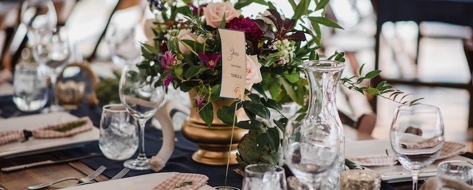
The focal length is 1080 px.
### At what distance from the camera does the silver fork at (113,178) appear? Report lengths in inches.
82.5 in

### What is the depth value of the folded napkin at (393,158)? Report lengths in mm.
2142 mm

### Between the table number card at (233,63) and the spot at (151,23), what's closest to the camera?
The table number card at (233,63)

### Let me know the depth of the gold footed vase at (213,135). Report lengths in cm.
214.9 cm

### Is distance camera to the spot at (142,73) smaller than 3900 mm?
Yes

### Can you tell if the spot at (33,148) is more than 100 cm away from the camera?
Yes

